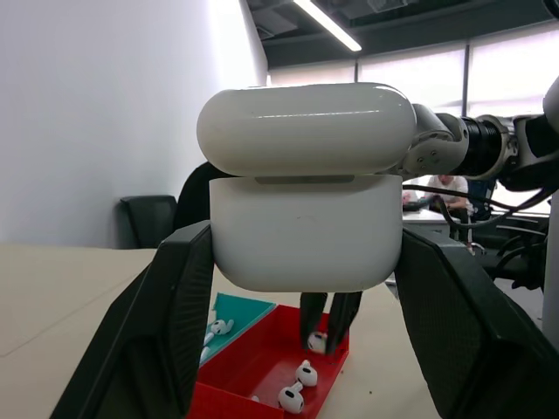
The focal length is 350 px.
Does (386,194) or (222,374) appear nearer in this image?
(386,194)

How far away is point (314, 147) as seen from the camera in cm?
7.4

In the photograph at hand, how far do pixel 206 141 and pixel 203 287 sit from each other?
0.04 m

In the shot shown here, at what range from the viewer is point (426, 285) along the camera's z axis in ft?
0.25

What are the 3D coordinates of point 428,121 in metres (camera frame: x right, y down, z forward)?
(0.136, -0.082, 0.312)

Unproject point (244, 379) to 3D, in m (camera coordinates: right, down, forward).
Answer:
(-0.030, 0.146, 0.297)

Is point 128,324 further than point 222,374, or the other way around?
point 222,374

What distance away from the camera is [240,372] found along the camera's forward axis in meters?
0.30

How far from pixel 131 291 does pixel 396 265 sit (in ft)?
0.22

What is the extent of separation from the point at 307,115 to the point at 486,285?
0.05 m

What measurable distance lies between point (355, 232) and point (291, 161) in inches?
0.94

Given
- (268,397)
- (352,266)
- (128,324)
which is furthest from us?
(268,397)

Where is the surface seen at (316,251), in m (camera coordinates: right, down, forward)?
(0.009, 0.010, 0.086)

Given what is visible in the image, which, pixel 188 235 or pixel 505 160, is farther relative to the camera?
pixel 505 160

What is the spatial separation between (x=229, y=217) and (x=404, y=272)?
0.156ft

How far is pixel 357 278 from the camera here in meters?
0.09

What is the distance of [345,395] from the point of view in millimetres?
301

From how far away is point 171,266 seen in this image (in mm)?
72

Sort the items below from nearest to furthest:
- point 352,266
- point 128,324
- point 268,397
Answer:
point 128,324, point 352,266, point 268,397

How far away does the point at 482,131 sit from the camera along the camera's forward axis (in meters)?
0.33

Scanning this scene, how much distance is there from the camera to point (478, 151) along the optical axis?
0.33 metres

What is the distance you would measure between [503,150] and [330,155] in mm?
327

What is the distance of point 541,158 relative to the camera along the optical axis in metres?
0.31
